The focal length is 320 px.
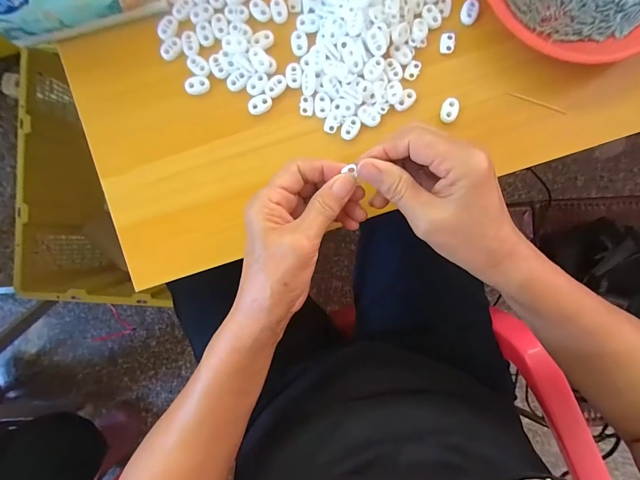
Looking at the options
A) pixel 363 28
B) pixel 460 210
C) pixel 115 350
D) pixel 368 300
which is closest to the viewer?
pixel 460 210

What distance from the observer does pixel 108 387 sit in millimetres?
835

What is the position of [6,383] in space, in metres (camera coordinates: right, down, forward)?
(-0.789, 0.362, 0.821)

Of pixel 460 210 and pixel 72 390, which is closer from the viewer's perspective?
pixel 460 210

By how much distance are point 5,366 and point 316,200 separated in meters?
1.04

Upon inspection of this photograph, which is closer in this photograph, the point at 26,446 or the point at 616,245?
the point at 616,245

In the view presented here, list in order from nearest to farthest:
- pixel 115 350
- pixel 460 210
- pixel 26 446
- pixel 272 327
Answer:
pixel 460 210
pixel 272 327
pixel 26 446
pixel 115 350

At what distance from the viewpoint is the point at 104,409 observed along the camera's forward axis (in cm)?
82.0

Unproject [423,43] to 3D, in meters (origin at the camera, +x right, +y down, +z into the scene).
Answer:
(0.098, -0.185, 0.304)

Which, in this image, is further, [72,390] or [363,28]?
[72,390]

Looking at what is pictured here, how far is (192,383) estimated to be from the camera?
25.7cm

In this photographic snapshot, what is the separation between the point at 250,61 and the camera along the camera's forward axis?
0.30m

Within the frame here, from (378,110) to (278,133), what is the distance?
0.316 feet

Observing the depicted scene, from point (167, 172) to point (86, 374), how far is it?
2.728 feet

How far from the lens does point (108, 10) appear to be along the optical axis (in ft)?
0.92

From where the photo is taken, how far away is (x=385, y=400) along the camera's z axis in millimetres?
310

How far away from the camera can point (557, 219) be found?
493 mm

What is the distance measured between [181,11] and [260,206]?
0.22 m

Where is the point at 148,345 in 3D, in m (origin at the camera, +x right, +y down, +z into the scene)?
(-0.438, 0.269, 0.831)

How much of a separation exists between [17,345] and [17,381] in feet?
0.30

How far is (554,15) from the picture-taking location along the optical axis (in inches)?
11.83

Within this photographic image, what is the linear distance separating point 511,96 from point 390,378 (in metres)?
0.30

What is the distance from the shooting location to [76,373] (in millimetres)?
846
